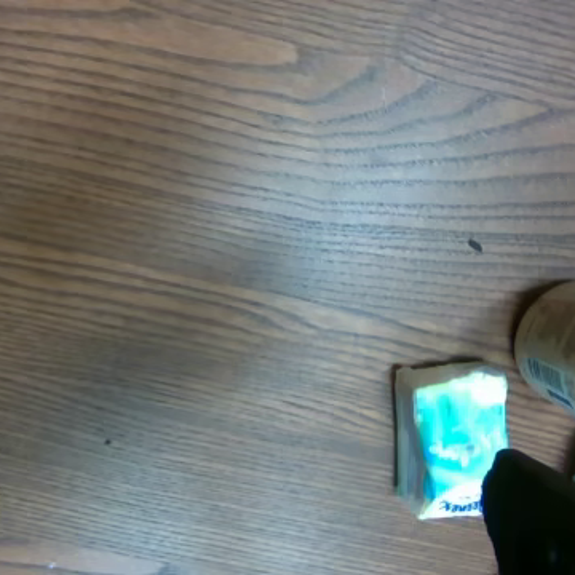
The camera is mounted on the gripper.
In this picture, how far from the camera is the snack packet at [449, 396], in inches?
about 9.8 in
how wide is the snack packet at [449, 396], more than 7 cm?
no
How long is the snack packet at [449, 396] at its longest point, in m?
about 0.074 m
